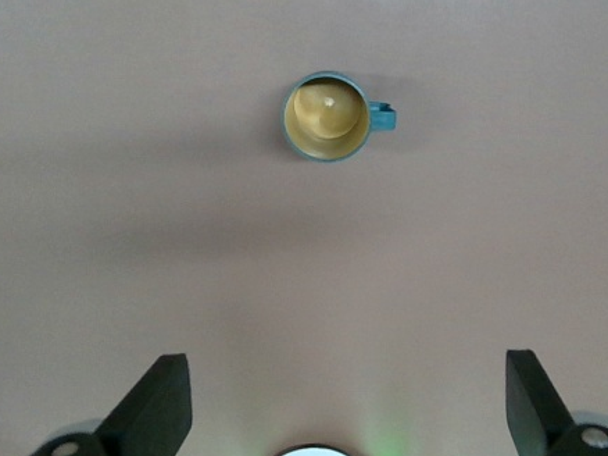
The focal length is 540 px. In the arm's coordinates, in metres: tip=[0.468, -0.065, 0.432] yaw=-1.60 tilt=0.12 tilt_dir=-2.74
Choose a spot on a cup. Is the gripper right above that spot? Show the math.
Cup: pixel (329, 118)
Where the gripper would land: (350, 141)
Gap right in the image: about -0.021 m
Gap up in the image: about 0.018 m
Image right, in the arm's axes = (cos(yaw), sin(yaw)) = (cos(-1.60), sin(-1.60)) = (-0.029, -1.000)
Image up, in the arm's axes = (-sin(yaw), cos(yaw)) = (1.000, -0.029)
Move = gap right * image right + gap up * image up = -0.021 * (-0.029, -1.000) + 0.018 * (1.000, -0.029) = (0.019, 0.020) m
New position = tip + move = (0.468, -0.065) + (0.019, 0.020) = (0.487, -0.045) m
Distance to move = sqrt(0.019^2 + 0.020^2) = 0.028 m
Lined up (within 0.02 m)? 0.028 >= 0.02, so no
